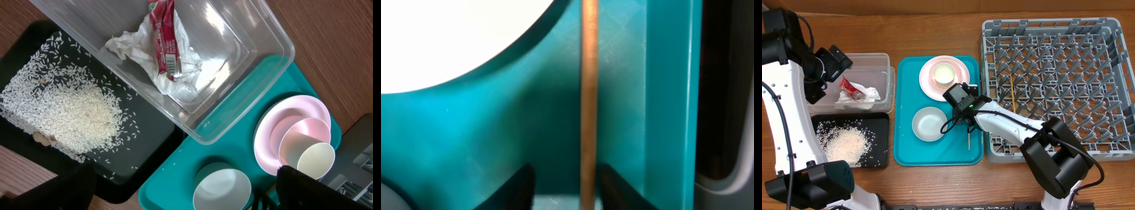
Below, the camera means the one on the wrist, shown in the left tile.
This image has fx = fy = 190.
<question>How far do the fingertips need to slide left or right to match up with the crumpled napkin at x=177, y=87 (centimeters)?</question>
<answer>Left by 1.6 cm.</answer>
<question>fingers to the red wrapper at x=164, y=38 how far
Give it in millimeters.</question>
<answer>About 224 mm.</answer>
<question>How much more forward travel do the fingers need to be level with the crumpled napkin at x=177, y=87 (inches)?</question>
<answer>About 8.5 in.</answer>
